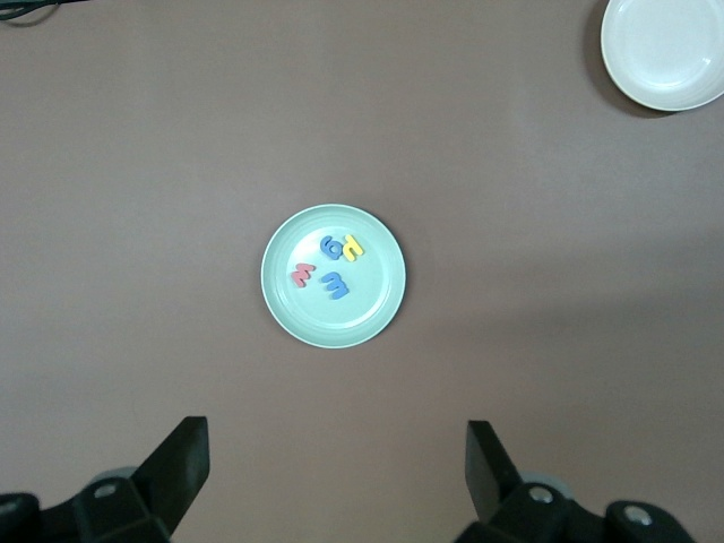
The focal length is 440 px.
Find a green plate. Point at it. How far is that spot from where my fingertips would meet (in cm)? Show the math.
Where the fingertips would meet: at (338, 442), depth ≈ 16.4 cm
Green plate: at (335, 300), depth ≈ 62.6 cm
Ahead = object depth - fingertip depth = 62.6 - 16.4 = 46.2 cm
Right of the fingertips ≈ -3.3 cm
Down from the fingertips ≈ -2.8 cm
Distance = √(ahead² + right² + down²) = √(46.2² + (-3.3)² + (-2.8)²) = 46.4 cm
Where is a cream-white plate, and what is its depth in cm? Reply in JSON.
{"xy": [662, 45], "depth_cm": 57.7}
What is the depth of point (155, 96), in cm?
61.6
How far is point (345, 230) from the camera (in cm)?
61.8
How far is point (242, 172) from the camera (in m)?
0.621
